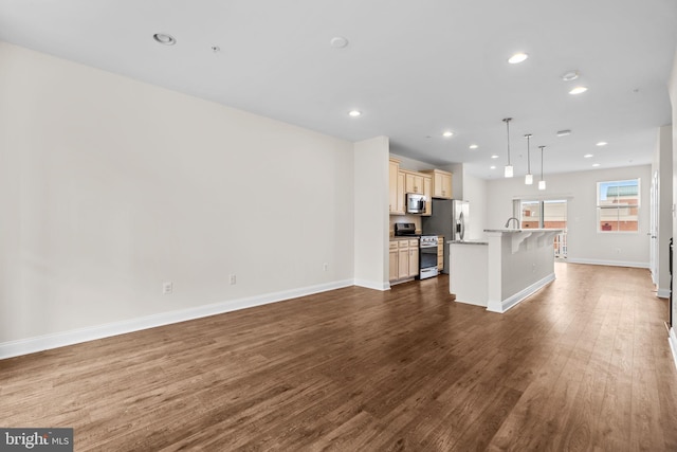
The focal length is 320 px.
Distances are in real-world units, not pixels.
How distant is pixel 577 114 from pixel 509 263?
233 cm

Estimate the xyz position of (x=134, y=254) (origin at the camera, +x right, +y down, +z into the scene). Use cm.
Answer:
(-226, 32, 353)

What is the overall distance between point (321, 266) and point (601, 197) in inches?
345

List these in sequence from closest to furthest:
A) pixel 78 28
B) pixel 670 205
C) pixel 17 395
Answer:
pixel 17 395
pixel 78 28
pixel 670 205

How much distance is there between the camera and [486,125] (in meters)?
5.06

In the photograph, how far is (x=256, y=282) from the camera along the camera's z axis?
15.2 ft

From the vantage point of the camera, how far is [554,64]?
3119 millimetres

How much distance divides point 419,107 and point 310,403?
379cm

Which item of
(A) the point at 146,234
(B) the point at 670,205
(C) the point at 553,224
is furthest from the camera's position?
(C) the point at 553,224

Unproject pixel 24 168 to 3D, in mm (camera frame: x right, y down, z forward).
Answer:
(-2883, -525, 2916)

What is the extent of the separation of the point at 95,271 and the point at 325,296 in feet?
9.98

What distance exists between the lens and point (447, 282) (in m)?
6.49

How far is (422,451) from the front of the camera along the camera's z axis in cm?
166

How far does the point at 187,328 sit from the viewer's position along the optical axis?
11.9 feet

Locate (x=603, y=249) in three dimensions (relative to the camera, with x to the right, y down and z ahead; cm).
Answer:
(753, 66, 902)

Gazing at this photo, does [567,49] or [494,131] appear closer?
[567,49]

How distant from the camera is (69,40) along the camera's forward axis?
2.80 meters

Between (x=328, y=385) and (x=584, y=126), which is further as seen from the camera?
(x=584, y=126)

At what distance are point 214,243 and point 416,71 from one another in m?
3.19

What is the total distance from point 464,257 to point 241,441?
13.1ft

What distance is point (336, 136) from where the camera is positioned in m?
5.71

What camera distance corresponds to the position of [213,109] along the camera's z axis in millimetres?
4188

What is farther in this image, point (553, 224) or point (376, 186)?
point (553, 224)
